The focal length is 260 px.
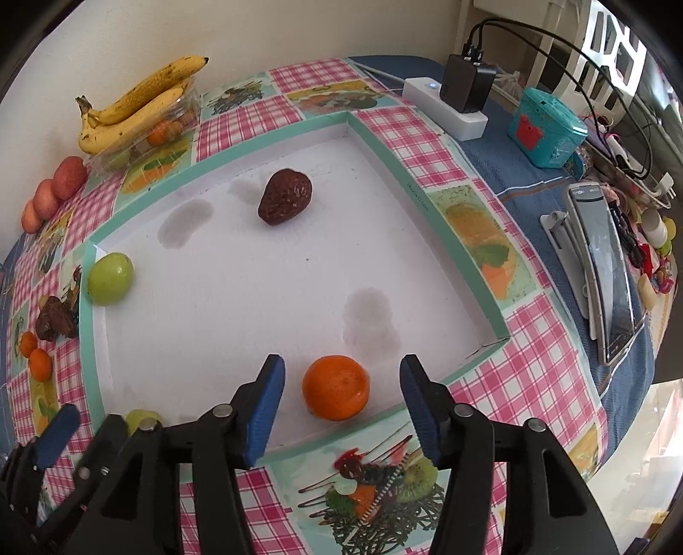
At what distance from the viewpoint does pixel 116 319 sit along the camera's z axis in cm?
16.5

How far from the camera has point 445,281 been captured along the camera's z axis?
170mm

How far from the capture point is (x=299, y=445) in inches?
5.41

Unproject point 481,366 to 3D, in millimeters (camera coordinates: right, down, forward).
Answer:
(94, 49, 153)

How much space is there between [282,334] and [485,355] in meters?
0.123

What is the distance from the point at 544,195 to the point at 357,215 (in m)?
0.216

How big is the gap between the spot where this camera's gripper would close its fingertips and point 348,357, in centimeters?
1.3

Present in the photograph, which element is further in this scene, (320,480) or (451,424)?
(320,480)

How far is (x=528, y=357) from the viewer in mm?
150

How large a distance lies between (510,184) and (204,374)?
31.3 centimetres

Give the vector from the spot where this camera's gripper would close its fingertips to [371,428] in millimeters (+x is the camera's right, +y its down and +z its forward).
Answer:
(17, 44, 12)

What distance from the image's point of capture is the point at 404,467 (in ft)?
0.429

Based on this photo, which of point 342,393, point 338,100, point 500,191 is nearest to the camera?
point 342,393

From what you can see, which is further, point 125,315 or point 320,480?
point 125,315

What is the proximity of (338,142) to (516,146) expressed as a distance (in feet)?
0.747

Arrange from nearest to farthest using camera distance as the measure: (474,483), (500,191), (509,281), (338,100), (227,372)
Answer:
(474,483) → (227,372) → (509,281) → (500,191) → (338,100)

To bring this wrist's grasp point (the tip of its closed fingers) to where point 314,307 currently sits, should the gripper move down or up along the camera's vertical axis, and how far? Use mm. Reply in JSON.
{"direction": "up", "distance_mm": 28}

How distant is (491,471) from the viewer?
0.047m

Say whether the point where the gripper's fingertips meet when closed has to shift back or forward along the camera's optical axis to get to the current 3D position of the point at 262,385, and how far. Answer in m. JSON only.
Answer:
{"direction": "back", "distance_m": 0.039}

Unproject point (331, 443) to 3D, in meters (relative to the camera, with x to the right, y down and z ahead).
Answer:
(-0.005, 0.087, 0.135)

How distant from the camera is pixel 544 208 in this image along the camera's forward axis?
0.660ft

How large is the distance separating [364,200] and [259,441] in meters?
0.177

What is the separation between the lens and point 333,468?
0.132 metres

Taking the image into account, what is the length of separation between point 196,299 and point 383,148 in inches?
7.15

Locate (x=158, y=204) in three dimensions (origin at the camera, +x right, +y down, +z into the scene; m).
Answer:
(-0.170, -0.083, 0.192)

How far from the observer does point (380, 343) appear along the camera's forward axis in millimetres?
158
